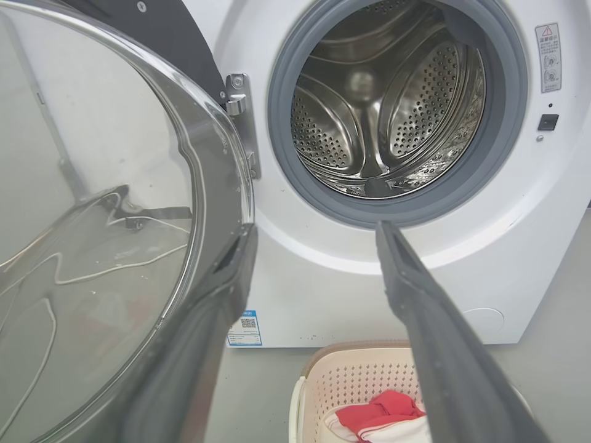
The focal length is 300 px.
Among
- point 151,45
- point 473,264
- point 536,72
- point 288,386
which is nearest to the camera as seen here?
point 151,45

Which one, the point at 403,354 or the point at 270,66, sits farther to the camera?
the point at 403,354

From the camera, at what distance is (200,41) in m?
0.290

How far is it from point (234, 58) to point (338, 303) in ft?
1.379

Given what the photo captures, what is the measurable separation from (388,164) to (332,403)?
59.4 centimetres

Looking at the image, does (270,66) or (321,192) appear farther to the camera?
(321,192)

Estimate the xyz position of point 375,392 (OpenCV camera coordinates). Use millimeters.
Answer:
(142, 304, 529)

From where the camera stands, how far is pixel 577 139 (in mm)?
356

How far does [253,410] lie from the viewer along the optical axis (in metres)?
0.566

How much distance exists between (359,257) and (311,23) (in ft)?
1.138

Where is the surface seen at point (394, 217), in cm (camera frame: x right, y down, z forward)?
(15.6, -0.6, 46.2)

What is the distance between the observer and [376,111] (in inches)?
28.90

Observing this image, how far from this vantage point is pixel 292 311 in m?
0.568

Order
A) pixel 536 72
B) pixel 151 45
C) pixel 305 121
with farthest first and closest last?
pixel 305 121, pixel 536 72, pixel 151 45

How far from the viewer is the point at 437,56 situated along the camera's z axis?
0.621 m

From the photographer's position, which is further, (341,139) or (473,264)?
(341,139)

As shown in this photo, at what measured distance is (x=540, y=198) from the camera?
40.4 cm

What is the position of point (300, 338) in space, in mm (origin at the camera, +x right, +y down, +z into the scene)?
(11, 234, 608)

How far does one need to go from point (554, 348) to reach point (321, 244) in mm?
576

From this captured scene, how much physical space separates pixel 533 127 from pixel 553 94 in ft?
0.147

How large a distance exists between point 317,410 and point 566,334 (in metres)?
0.585

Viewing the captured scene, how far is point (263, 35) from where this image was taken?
1.157ft

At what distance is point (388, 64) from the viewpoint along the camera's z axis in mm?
664
